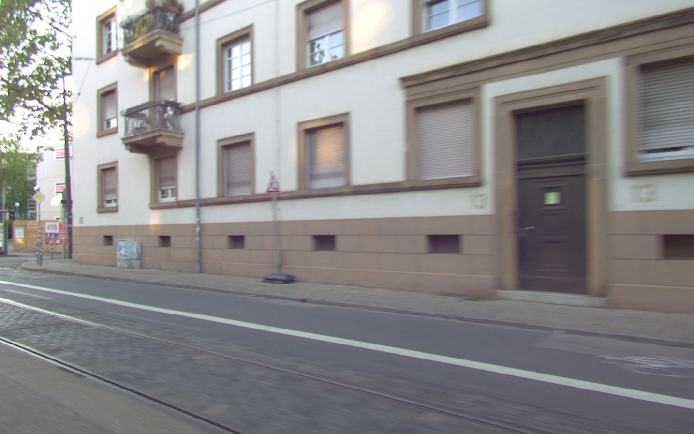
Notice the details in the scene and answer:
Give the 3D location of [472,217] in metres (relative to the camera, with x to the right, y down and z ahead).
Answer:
(2.58, 0.01, 10.31)

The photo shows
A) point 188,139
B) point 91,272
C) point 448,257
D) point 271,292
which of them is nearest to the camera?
point 448,257

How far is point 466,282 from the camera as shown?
1034 cm

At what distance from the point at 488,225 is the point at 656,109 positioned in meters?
3.34

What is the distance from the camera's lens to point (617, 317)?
7830mm

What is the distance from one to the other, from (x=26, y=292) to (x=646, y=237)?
46.1 feet

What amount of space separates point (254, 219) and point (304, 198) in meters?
2.06

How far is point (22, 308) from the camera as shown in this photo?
9.43m

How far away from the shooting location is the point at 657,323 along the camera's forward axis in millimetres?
7454

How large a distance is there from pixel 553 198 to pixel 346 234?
477 cm

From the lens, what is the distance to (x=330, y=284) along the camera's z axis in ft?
40.9

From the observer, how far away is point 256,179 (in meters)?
14.1

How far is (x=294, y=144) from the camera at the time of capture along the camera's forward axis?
43.7 feet

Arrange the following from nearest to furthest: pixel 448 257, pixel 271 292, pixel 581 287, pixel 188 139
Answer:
1. pixel 581 287
2. pixel 448 257
3. pixel 271 292
4. pixel 188 139

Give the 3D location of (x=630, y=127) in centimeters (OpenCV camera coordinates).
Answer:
(477, -147, 871)

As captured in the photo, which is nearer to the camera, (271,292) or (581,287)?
(581,287)

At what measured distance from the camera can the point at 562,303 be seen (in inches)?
364

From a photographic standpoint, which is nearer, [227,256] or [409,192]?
[409,192]

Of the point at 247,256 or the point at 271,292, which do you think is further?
the point at 247,256

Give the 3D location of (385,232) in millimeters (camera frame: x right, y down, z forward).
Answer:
(884, 353, 11536)

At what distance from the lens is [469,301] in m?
9.58

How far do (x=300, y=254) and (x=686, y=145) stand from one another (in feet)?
28.0

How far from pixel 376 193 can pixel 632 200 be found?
16.7ft
